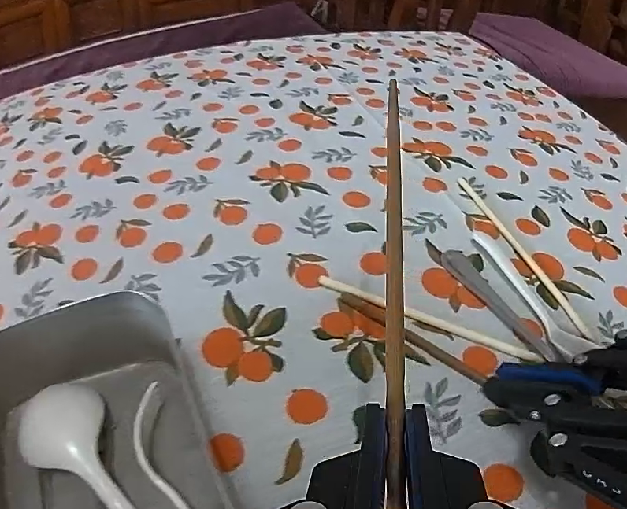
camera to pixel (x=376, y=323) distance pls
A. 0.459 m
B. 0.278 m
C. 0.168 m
B.
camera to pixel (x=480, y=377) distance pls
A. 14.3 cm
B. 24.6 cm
B.
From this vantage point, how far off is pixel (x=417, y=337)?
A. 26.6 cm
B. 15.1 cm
A.
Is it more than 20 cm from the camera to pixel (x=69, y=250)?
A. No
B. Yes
B.
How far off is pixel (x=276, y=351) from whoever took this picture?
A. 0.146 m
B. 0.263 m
B.
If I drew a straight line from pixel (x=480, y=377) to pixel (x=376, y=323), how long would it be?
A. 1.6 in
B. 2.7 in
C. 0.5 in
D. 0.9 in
B.
